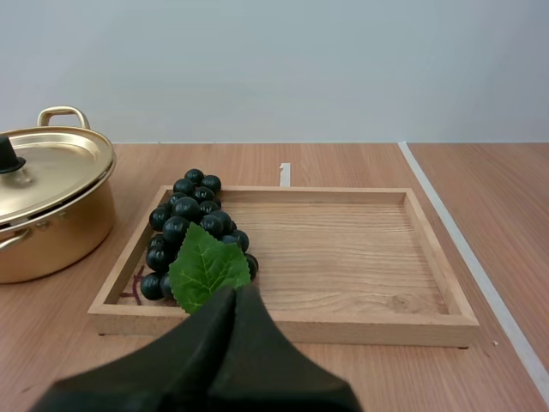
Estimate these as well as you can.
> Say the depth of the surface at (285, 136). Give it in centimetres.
approx. 47.6 cm
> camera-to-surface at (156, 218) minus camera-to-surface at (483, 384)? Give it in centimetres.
approx. 7.1 cm
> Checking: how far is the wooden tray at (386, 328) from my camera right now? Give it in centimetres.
approx. 21.7 cm
